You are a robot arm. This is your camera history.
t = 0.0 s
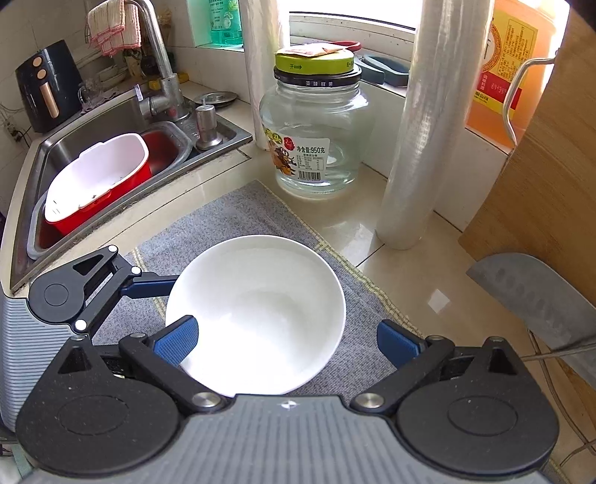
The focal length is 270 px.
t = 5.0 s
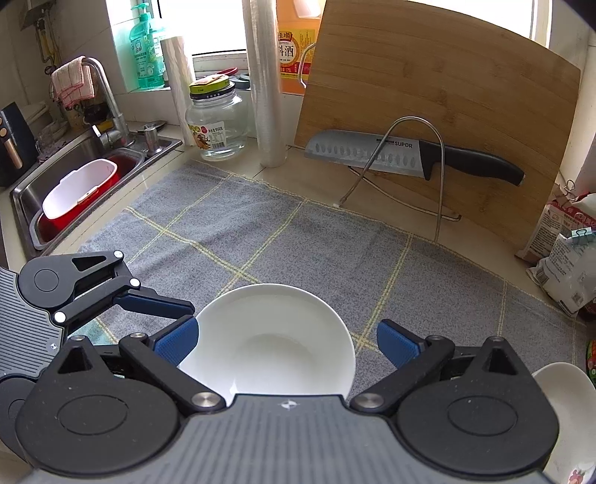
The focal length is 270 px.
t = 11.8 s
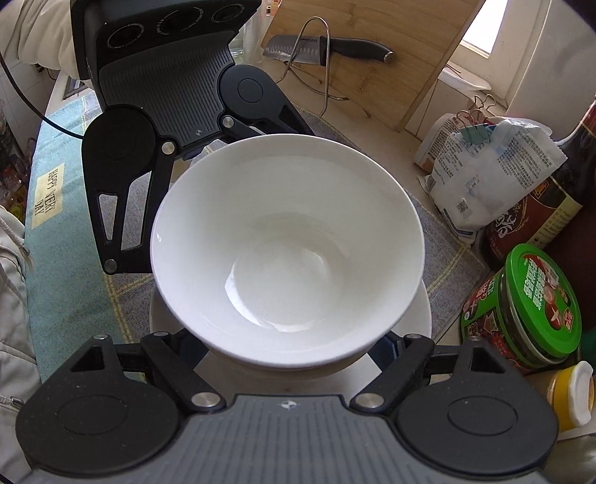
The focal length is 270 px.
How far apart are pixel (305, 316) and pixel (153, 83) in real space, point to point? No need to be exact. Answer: Roughly 15 cm in a straight line.
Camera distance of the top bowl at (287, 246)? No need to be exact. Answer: I'd say 14 cm.
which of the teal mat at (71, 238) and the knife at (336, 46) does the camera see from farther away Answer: The knife.
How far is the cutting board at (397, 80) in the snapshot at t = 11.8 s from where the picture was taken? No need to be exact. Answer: Its depth is about 25 cm.
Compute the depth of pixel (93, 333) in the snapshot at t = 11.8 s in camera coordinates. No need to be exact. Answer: 18 cm.
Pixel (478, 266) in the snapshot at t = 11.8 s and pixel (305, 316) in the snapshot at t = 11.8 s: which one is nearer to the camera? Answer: Pixel (305, 316) in the snapshot at t = 11.8 s is closer.
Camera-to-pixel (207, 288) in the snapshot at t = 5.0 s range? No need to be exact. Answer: Somewhere near 30 cm.
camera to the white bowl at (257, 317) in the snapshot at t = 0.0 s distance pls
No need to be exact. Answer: About 20 cm from the camera.
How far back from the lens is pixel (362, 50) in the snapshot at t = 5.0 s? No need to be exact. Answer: Estimated at 28 cm.
